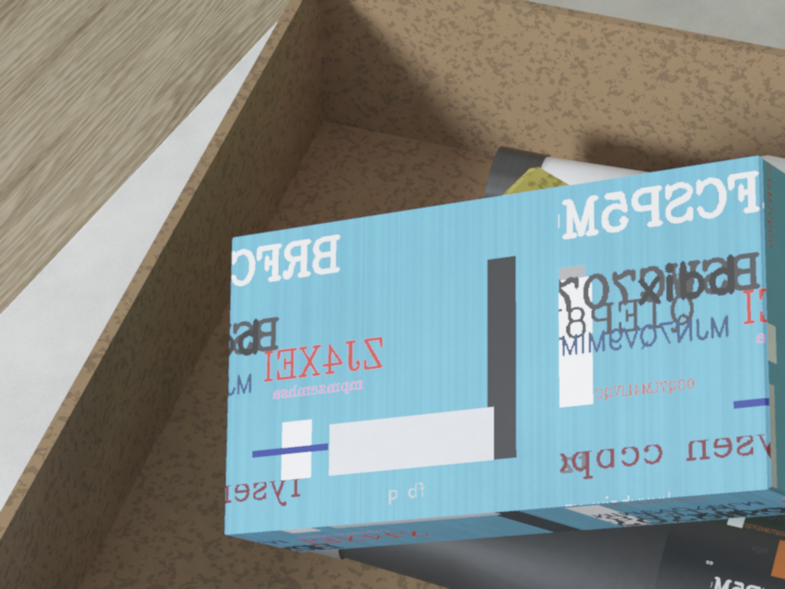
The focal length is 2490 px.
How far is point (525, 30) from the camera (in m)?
0.904
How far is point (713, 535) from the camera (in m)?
0.732
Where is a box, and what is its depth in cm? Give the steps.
Position in the image: (513, 364)
Edges: (492, 197), (518, 534)
Apparent size = √((518 − 492)² + (534 − 197)²) = 338 px
Physical size ≈ 9.4 cm
Distance = focal length × physical size / apparent size = 2490 × 9.4 / 338 = 69.2 cm
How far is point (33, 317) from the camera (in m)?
0.888
